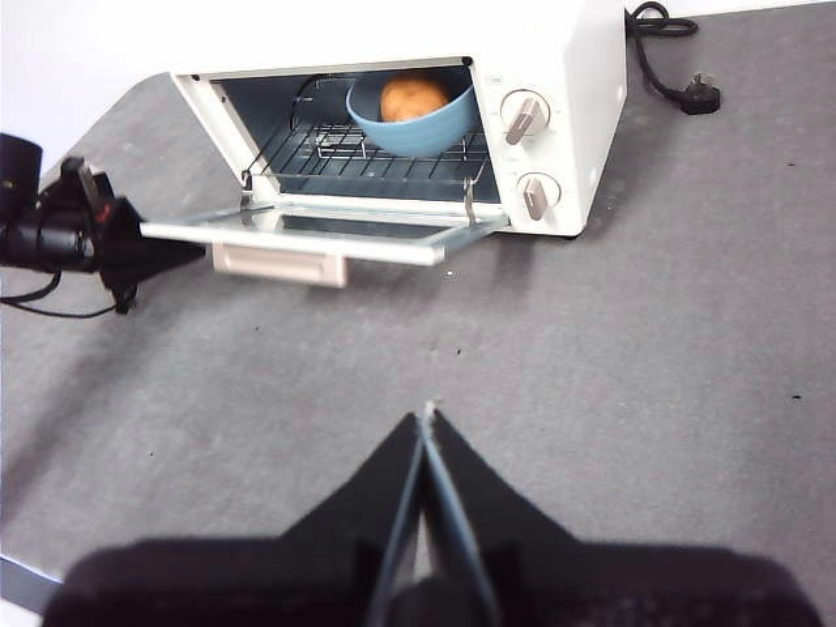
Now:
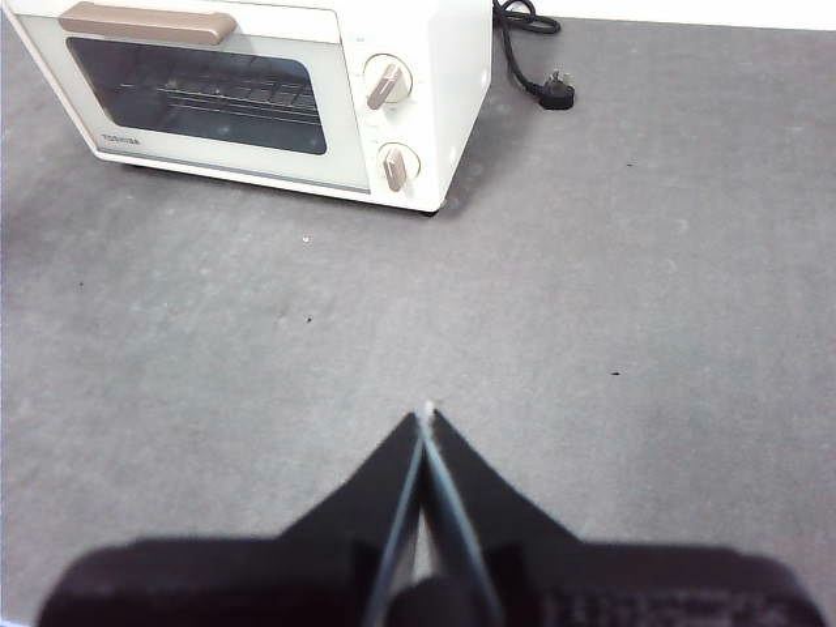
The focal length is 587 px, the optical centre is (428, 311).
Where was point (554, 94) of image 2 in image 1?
[697, 99]
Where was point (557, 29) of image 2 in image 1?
[694, 29]
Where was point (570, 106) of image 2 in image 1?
[716, 108]
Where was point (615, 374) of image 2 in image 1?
[796, 397]
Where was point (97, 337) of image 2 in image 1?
[273, 376]
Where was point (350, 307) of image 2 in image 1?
[498, 337]
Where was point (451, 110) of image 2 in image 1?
[589, 132]
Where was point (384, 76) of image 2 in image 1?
[522, 111]
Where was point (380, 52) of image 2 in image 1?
[517, 89]
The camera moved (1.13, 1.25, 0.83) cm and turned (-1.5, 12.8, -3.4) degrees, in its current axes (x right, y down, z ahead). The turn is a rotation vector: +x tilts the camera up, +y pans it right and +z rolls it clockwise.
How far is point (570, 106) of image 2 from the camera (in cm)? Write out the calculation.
In image 1: (716, 108)
Lens distortion: small
Corrected for the turn = (716, 108) rotated by (1.5, -12.8, 3.4) degrees = (580, 120)
Shift in y = 120 - 106 = 14 px
Pixels from centre = 120 - 311 = -191 px
Depth = (focal length × move down - pixels from centre × move ahead) / shift = (587 × 1.25 - (-191) × 0.83) / 14 = (733.75 - (-158.53)) / 14 = 892.28 / 14 = 63.7 cm
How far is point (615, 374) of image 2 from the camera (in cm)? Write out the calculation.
In image 1: (796, 397)
Lens distortion: small
Corrected for the turn = (796, 397) rotated by (1.5, -12.8, 3.4) degrees = (628, 389)
Shift in y = 389 - 374 = 15 px
Pixels from centre = 389 - 311 = 78 px
Depth = (focal length × move down - pixels from centre × move ahead) / shift = (587 × 1.25 - 78 × 0.83) / 15 = (733.75 - 64.74) / 15 = 669.01 / 15 = 44.6 cm
